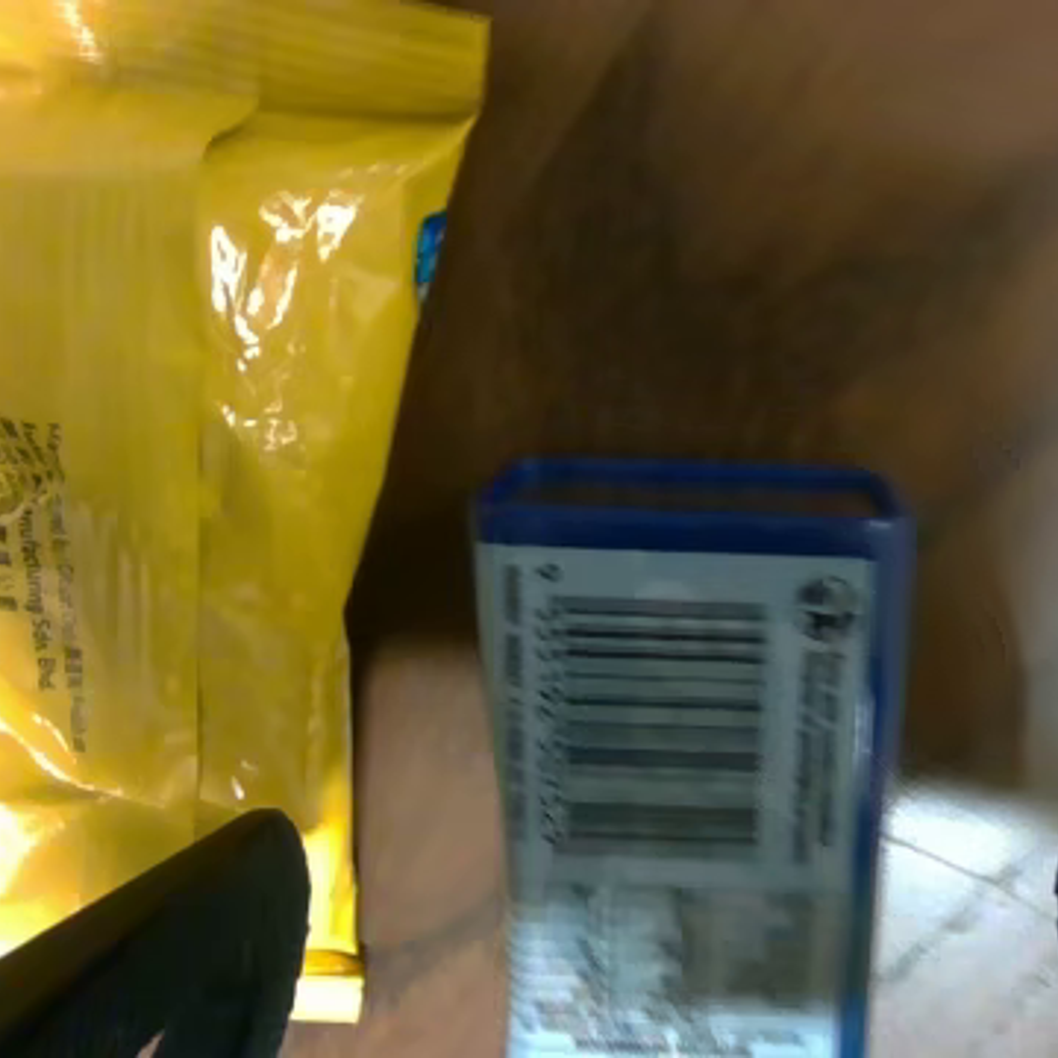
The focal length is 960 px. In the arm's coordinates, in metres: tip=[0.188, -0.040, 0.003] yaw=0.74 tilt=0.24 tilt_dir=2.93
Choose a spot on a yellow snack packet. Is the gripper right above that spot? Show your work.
Yellow snack packet: pixel (130, 180)
Spot straight below the gripper: (671, 875)
Gap right in the picture ≈ -0.048 m
Gap up in the picture ≈ 0.066 m
Picture right, in the arm's axes = (cos(yaw), sin(yaw)) = (cos(0.74), sin(0.74)) = (0.738, 0.674)
Picture up, in the arm's axes = (-sin(yaw), cos(yaw)) = (-0.674, 0.738)
Move = gap right × picture right + gap up × picture up = -0.048 × (0.738, 0.674) + 0.066 × (-0.674, 0.738) = (-0.080, 0.016) m
Goal = tip + move = (0.188, -0.040) + (-0.080, 0.016) = (0.108, -0.024) m
Length of the move = √((-0.080)² + 0.016²) = 0.082 m
Lined up (within 0.02 m)? 0.082 ≥ 0.02, so no
